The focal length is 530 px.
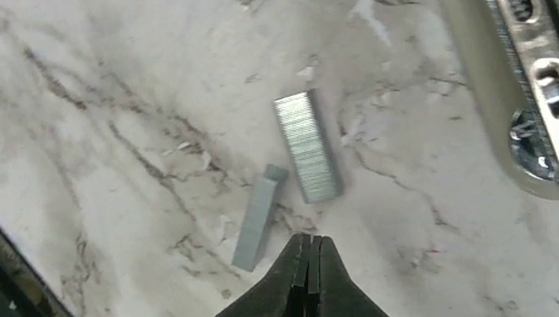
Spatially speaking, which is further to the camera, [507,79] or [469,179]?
[469,179]

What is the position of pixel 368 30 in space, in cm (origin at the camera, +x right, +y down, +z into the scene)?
(2.8, -4.0, 16.4)

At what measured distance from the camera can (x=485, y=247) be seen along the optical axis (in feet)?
0.558

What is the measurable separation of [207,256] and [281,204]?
0.126 ft

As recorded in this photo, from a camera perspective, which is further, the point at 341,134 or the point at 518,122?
the point at 341,134

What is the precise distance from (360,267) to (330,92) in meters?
0.063

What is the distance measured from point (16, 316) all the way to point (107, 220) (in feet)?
0.246

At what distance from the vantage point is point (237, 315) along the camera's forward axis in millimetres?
89

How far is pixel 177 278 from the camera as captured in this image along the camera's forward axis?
0.212 m

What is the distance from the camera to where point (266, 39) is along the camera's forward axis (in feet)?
0.574

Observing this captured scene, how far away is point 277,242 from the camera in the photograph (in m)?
0.194

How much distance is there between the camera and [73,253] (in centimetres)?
22.4

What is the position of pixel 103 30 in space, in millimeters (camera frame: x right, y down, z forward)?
(-61, -44, 192)

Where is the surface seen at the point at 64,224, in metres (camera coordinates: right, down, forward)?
(-0.086, 0.027, 0.221)

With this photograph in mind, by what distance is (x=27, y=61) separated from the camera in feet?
0.674

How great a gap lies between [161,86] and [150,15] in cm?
2.4

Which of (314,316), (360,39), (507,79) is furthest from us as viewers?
(360,39)

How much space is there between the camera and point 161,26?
0.185 metres

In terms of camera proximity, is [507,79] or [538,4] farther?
[507,79]

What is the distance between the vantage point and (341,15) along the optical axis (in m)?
0.165

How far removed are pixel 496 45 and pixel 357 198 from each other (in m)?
0.068

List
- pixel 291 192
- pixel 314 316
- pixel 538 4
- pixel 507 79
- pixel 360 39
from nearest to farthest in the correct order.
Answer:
pixel 314 316
pixel 538 4
pixel 507 79
pixel 360 39
pixel 291 192

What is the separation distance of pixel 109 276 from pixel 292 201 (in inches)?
3.47
